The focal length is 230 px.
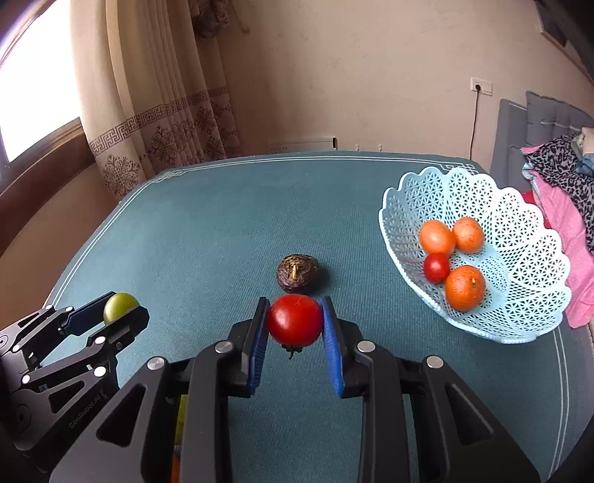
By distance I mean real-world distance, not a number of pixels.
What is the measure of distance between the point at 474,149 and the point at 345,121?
905 millimetres

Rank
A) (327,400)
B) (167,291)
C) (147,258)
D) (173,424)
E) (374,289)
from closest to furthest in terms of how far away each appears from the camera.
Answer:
(173,424)
(327,400)
(374,289)
(167,291)
(147,258)

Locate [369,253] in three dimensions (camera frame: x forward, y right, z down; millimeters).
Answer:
(229, 78, 9)

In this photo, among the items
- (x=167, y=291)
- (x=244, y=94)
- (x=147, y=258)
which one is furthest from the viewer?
(x=244, y=94)

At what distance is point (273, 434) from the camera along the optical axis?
0.399 feet

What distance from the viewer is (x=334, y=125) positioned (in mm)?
1204

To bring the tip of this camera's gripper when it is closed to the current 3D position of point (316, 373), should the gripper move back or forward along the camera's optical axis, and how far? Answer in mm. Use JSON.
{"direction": "forward", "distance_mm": 24}

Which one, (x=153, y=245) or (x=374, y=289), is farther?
(x=153, y=245)

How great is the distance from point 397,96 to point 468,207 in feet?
3.86

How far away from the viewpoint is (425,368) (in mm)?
63

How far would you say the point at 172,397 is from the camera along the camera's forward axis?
0.06 meters

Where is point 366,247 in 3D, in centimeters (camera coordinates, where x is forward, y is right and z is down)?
(23.6, 7.6, 0.2)

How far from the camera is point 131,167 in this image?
515 mm

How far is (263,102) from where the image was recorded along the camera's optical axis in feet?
3.80

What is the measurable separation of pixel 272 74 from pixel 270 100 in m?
0.17

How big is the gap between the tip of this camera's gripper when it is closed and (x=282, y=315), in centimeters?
2.6

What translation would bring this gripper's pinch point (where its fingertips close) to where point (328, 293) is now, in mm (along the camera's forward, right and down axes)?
(74, 30, 7)

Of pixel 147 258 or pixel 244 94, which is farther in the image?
pixel 244 94

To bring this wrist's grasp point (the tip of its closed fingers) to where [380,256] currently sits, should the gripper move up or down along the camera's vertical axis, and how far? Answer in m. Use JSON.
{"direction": "up", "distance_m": 0.025}

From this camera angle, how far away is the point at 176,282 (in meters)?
0.23

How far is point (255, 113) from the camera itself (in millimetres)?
1214

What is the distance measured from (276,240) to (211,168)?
0.31m

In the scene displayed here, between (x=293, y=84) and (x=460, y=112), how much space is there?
1039mm

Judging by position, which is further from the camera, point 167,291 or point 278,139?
point 278,139

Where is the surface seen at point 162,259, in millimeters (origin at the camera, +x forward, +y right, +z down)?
(265, -174, 19)

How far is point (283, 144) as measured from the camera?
1.34 meters

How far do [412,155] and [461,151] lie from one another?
119.1 cm
